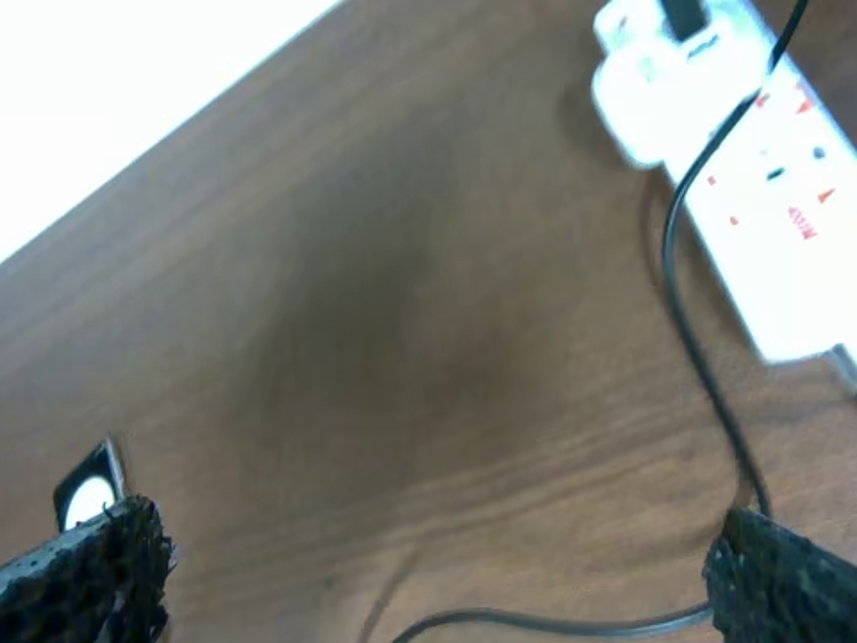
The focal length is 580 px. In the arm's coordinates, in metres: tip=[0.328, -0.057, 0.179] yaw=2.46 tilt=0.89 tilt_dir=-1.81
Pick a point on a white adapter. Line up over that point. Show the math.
White adapter: at (820, 258)
Spot straight below the gripper: (646, 533)
Gap right in the picture ≈ 0.082 m
Gap up in the picture ≈ 0.102 m
Picture right, in the arm's axes = (cos(yaw), sin(yaw)) = (cos(2.46), sin(2.46)) = (-0.777, 0.630)
Picture up, in the arm's axes = (-sin(yaw), cos(yaw)) = (-0.630, -0.777)
Move = gap right × picture right + gap up × picture up = 0.082 × (-0.777, 0.630) + 0.102 × (-0.630, -0.777) = (-0.128, -0.028) m
New position = tip + move = (0.328, -0.057) + (-0.128, -0.028) = (0.200, -0.085) m
Length of the move = √((-0.128)² + (-0.028)²) = 0.131 m
Lined up before the move (within 0.02 m)? 0.131 ≥ 0.02, so no
